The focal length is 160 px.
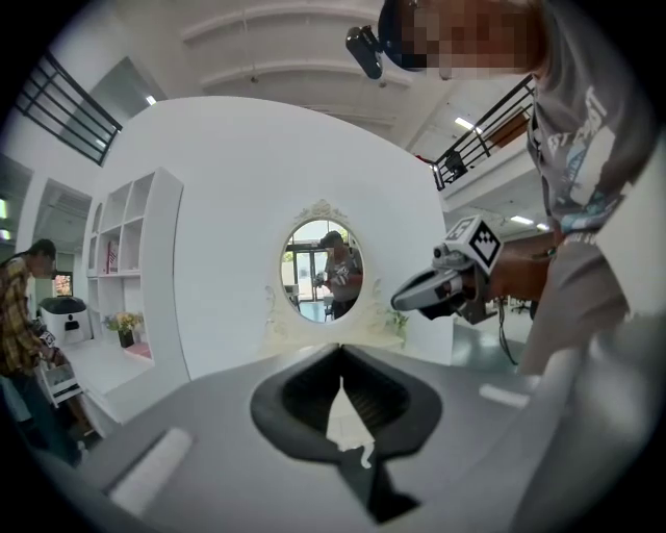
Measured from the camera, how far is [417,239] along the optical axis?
3.114 ft

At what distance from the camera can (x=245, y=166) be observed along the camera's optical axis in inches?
32.51

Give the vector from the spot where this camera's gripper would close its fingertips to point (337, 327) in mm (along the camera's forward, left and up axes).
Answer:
(711, -2, -288)

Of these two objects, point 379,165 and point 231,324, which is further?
point 379,165

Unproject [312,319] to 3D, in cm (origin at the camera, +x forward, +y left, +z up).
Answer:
(84.8, 13.0, -30.4)

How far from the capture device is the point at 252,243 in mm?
795

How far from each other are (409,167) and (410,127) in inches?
159.83

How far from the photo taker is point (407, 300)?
20.6 centimetres

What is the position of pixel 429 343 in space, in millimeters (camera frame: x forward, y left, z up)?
(903, -631, -527)

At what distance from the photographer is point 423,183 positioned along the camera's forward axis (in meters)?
1.017

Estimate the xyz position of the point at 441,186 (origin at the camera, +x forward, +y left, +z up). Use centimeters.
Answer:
(285.2, -233.1, 173.0)

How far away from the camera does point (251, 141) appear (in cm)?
84.6

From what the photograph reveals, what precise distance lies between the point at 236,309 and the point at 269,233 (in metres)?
0.461

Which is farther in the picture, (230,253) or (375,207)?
(375,207)

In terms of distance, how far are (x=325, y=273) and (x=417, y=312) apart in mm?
631

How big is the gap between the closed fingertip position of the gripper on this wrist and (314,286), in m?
0.773

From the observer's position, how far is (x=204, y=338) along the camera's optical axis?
74.6 centimetres

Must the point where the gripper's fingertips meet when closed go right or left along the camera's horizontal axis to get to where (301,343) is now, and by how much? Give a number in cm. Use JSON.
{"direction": "left", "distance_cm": 19.7}

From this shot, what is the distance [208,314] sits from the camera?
757 millimetres

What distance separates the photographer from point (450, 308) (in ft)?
0.717

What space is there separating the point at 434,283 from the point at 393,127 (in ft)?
19.556

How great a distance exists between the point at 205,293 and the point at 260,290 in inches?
14.63

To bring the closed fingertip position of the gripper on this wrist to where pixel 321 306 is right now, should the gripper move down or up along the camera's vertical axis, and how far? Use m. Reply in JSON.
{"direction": "down", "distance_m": 0.181}

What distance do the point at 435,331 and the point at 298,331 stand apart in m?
0.899
